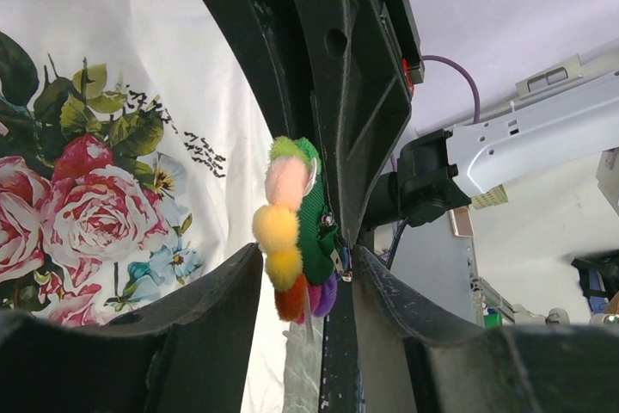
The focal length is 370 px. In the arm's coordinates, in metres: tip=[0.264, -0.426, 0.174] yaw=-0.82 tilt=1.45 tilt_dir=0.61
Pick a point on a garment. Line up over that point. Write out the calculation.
Garment: at (116, 139)
Where the gripper would land: (306, 252)
Error right in the picture: about -0.039 m
Error up in the picture: about 0.110 m
Picture right, in the arm's axes = (cos(yaw), sin(yaw)) = (cos(-0.82), sin(-0.82)) = (0.682, -0.731)
Picture up, in the arm's axes = (-sin(yaw), cos(yaw)) = (0.731, 0.682)
Move = error right * picture right + error up * picture up = -0.039 * (0.682, -0.731) + 0.110 * (0.731, 0.682) = (0.054, 0.104) m
New position = tip + move = (0.264, -0.426) + (0.054, 0.104) = (0.318, -0.322) m
Length of the move = sqrt(0.054^2 + 0.104^2) = 0.117 m
Lined up already (within 0.02 m)? 0.117 >= 0.02, so no
